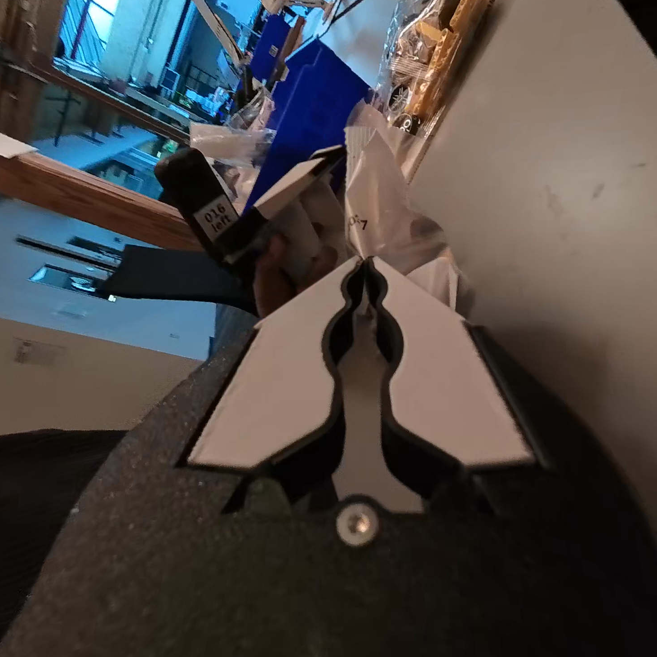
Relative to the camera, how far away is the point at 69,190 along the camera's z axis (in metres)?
1.661

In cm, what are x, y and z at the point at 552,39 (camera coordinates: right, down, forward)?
(15.2, -19.6, 20.9)

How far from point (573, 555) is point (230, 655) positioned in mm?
46

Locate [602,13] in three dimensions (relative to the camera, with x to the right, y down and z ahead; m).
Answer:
(0.164, -0.188, 0.179)

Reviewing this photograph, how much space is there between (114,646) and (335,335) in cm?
6.7

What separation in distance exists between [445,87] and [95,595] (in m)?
0.382

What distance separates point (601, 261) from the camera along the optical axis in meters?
0.153

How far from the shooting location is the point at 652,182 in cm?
14.0

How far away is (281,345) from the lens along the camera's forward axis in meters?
0.093

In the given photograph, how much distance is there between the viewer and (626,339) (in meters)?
0.138

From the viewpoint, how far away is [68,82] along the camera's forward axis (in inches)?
194.37

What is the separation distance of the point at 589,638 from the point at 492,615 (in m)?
0.011

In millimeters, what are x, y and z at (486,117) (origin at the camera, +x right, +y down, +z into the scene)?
(123, -163, 249)

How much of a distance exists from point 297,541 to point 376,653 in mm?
16

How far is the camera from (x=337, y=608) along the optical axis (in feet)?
0.157

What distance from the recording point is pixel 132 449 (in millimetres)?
74

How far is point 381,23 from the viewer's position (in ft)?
1.827
